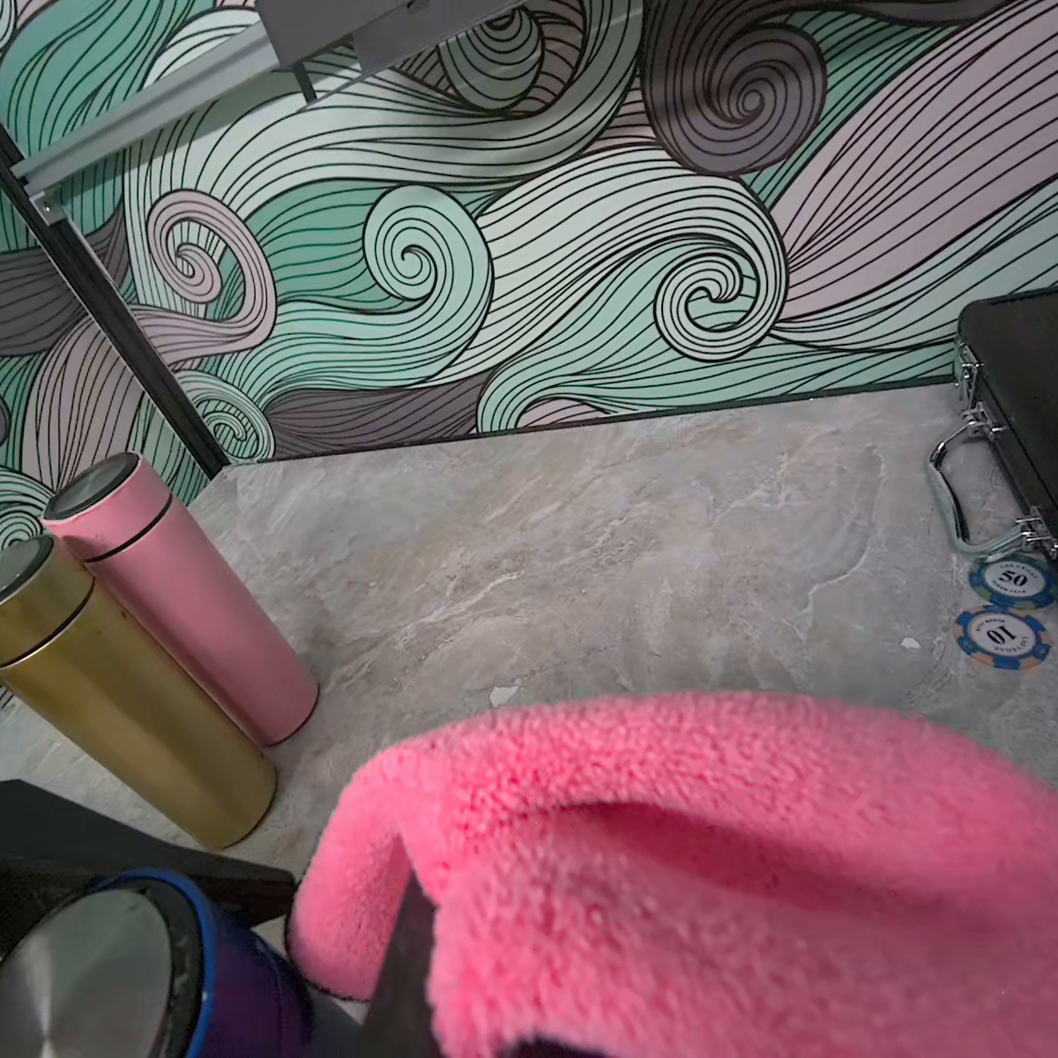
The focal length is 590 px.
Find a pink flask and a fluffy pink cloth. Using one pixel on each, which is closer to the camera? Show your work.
Pink flask: at (115, 516), depth: about 34.1 cm
Fluffy pink cloth: at (821, 938), depth: about 6.3 cm
Comparison: 6.3 < 34.1
Answer: fluffy pink cloth
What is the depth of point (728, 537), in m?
0.454
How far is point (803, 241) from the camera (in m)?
0.504
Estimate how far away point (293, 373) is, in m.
0.791
